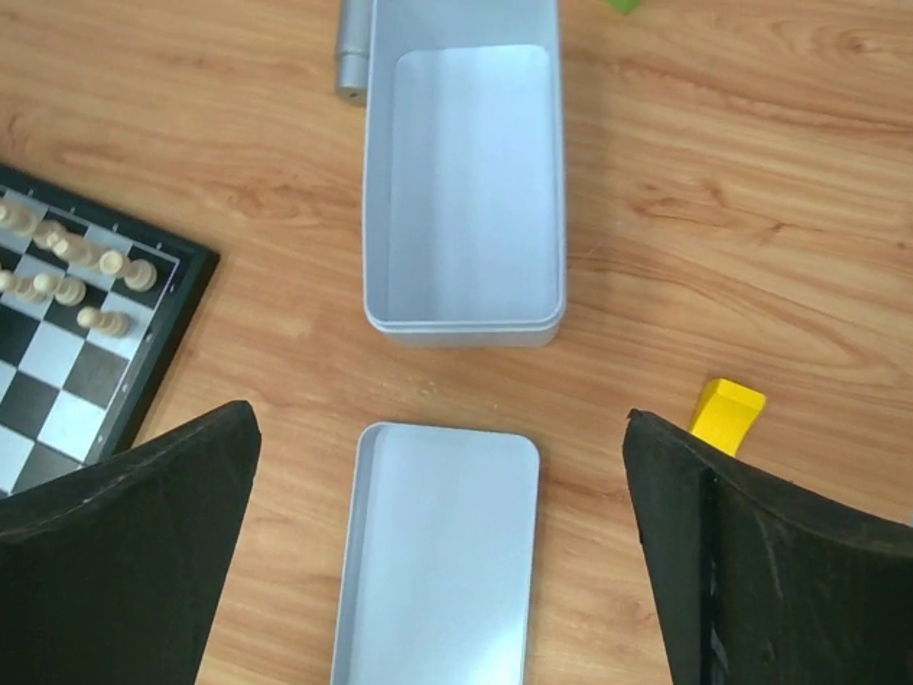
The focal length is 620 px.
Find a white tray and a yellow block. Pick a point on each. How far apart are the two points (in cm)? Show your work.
White tray: at (436, 571), depth ≈ 33.8 cm
Yellow block: at (731, 403), depth ≈ 31.7 cm
Offset across the image ≈ 17.8 cm
Depth offset = 33.8 - 31.7 = 2.1 cm
Straight-line distance = sqrt(offset across the image^2 + depth offset^2) = sqrt(17.8^2 + 2.1^2) = 17.9 cm
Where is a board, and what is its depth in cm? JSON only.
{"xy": [3, 396], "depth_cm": 36.1}
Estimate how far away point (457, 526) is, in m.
0.341
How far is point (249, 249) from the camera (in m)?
0.380
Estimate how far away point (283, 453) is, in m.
0.357
